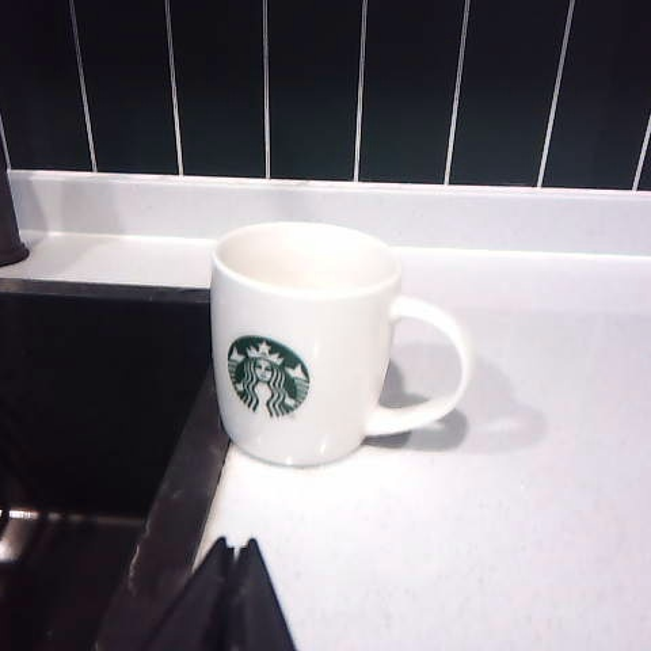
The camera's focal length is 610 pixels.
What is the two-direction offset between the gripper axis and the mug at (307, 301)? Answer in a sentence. The in-plane displacement from the gripper axis to the mug at (307, 301) amounts to 8 mm to the right and 39 mm down.
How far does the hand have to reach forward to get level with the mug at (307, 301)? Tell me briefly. The mug at (307, 301): 152 mm.
